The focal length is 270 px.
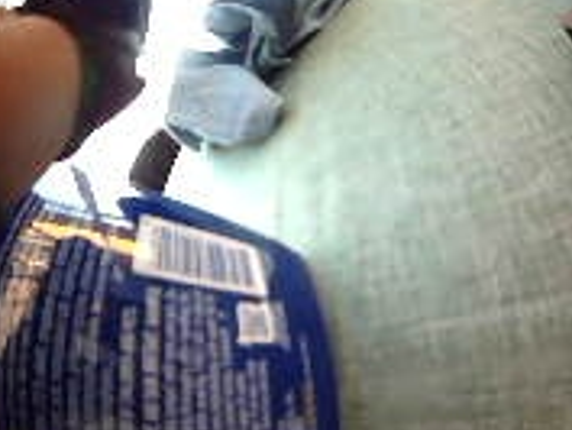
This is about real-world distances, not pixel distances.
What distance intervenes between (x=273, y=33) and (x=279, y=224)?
161mm

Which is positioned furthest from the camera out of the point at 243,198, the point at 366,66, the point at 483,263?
the point at 243,198

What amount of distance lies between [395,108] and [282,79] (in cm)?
15.1

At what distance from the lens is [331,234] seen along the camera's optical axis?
106 mm

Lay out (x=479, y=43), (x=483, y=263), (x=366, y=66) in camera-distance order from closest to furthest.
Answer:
1. (x=483, y=263)
2. (x=479, y=43)
3. (x=366, y=66)

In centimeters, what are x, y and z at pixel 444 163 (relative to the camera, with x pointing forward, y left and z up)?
(7.7, -5.2, 1.9)

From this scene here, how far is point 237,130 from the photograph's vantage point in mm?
177

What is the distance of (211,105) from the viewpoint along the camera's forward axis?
0.185 meters

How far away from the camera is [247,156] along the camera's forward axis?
0.680ft

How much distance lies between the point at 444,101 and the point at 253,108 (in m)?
0.121

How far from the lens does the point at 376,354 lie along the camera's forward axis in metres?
0.071

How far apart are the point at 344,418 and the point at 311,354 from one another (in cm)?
2.6

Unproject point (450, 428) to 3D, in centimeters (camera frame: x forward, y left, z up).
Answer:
(4.3, -4.2, -5.4)

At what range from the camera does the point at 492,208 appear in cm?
6.0

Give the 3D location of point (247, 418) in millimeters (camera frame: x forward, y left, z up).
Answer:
(52, 10, -49)

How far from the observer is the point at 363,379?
2.78 inches

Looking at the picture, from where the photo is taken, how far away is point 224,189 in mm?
216

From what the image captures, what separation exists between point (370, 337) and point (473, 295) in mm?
35

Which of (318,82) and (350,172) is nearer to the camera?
(350,172)

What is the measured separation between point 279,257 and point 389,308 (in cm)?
4.3

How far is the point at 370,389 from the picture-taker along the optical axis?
6.7 cm

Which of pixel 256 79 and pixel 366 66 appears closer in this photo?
pixel 366 66

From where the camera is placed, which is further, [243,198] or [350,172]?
[243,198]
